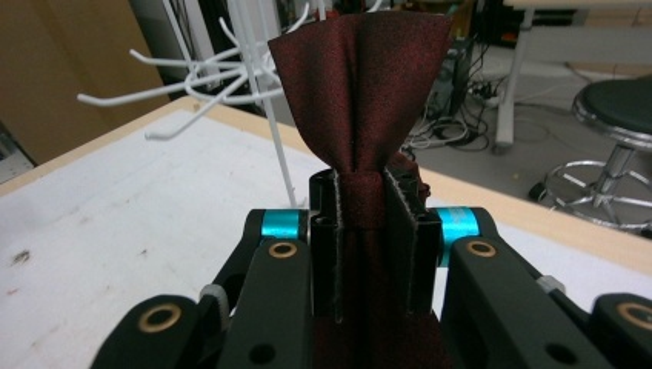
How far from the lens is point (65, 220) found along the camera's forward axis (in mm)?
447

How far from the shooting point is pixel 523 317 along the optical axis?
5.2 cm

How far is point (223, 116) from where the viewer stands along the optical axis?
2.174 feet

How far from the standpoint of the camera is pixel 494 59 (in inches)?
87.29

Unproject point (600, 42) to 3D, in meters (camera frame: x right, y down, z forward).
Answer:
(1.062, -0.552, 1.276)

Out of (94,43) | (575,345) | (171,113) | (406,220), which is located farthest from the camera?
(94,43)

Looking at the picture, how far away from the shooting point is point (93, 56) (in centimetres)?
174.3

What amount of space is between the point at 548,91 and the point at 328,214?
2.25 meters

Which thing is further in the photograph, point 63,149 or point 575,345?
point 63,149

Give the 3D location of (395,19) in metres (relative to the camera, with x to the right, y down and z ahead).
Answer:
(0.020, -0.046, 0.093)

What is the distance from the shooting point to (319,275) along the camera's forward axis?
83 mm

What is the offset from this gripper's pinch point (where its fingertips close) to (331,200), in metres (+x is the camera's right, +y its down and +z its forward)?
(-0.007, -0.004, -0.020)

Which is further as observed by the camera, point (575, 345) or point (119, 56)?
point (119, 56)

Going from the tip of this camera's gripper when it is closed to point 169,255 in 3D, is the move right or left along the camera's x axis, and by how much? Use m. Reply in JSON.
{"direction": "left", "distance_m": 0.184}

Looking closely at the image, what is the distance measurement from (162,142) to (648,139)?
103.8 centimetres

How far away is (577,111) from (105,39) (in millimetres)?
2122

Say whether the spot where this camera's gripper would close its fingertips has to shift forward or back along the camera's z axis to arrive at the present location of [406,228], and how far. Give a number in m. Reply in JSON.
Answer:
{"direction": "back", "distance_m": 0.030}

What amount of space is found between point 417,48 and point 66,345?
38.6 centimetres

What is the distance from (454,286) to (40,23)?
214.1cm

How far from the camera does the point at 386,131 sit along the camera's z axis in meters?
0.10

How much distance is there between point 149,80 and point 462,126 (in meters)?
1.82

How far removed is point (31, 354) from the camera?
0.994 feet

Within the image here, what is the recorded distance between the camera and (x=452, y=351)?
7.4cm

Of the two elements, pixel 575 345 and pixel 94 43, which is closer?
pixel 575 345

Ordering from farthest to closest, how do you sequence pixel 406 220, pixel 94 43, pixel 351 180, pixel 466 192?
pixel 94 43
pixel 466 192
pixel 351 180
pixel 406 220

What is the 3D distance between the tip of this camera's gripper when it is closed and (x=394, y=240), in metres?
0.02

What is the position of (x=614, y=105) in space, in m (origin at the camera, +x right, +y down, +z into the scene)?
(0.727, -0.201, 0.831)
